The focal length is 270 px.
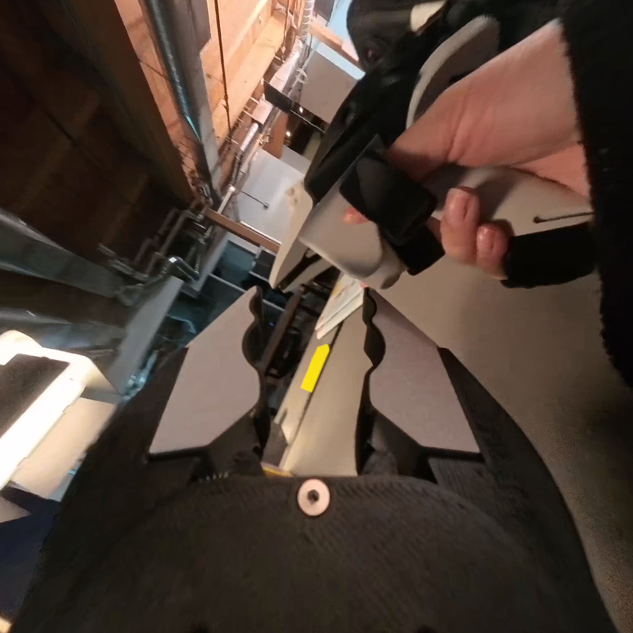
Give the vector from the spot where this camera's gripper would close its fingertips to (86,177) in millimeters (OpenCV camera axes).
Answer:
(-2686, -1614, 2954)

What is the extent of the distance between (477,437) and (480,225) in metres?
0.087

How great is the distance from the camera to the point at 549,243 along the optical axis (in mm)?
99

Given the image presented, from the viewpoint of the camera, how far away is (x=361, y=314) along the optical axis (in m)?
0.352

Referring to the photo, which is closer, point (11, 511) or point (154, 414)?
point (154, 414)

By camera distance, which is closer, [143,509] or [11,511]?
[143,509]

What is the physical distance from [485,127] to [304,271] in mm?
114

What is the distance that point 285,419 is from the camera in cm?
47.1

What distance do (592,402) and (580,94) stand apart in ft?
0.312

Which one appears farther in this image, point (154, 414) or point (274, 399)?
point (274, 399)

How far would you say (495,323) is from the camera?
0.481 feet

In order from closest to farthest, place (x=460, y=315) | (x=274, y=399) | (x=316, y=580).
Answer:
(x=316, y=580) → (x=460, y=315) → (x=274, y=399)

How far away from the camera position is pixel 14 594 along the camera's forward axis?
34.1cm

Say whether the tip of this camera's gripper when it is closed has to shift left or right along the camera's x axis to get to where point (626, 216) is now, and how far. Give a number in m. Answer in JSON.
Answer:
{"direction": "right", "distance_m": 0.076}

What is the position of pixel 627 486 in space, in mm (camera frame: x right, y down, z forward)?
(90, 49, 77)

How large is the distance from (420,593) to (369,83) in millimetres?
157

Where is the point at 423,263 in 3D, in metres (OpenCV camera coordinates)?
(0.062, -0.030, 0.153)

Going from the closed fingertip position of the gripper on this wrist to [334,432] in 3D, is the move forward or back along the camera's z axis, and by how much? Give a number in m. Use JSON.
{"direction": "forward", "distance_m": 0.117}

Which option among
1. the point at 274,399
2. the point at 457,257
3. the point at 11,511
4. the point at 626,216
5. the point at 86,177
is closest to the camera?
the point at 626,216

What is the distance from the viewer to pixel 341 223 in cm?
13.9

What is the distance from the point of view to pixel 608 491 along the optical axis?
0.262ft

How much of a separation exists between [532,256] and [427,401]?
77mm

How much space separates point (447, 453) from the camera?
6.2 centimetres

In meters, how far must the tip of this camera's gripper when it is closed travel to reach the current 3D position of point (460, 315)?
0.098

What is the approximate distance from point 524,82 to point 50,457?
78.9 cm

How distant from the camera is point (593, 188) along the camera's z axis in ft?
0.229

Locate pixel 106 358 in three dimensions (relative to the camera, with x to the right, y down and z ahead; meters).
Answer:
(-3.448, 0.695, 4.357)
